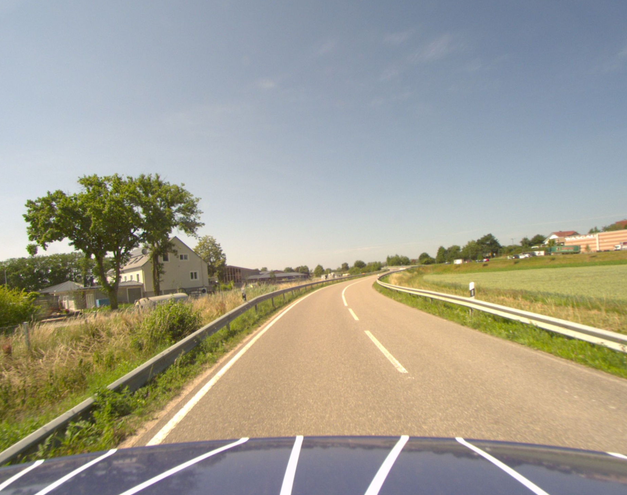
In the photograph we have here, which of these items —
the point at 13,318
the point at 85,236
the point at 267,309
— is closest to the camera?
the point at 267,309

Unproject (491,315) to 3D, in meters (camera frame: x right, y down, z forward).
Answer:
(5.02, 1.96, 8.86)

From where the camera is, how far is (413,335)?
28.2 ft

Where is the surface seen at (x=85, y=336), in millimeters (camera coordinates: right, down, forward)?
(-7256, 2827, 9307)

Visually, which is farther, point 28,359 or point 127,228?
point 127,228

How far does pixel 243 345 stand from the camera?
7.51 meters

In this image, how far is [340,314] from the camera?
13.4 m

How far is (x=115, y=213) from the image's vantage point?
29316 mm

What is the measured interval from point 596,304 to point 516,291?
23.2 ft

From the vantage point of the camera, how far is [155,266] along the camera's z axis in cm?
4047

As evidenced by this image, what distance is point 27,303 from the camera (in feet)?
63.9

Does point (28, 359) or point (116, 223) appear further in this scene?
point (116, 223)

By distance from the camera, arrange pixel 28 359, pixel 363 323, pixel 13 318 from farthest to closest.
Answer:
1. pixel 13 318
2. pixel 363 323
3. pixel 28 359

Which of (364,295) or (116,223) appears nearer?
(364,295)

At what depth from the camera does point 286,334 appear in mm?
8779

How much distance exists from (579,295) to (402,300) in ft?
29.5

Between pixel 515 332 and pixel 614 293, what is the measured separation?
13.8m

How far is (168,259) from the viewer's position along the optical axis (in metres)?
49.2

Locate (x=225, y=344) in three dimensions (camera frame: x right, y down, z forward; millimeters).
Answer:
(-2299, 2515, 7745)

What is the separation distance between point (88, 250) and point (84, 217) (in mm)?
3396

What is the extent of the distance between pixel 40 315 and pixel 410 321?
22.9m

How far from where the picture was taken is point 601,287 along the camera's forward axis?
20403mm

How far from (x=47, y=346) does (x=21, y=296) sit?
16760mm
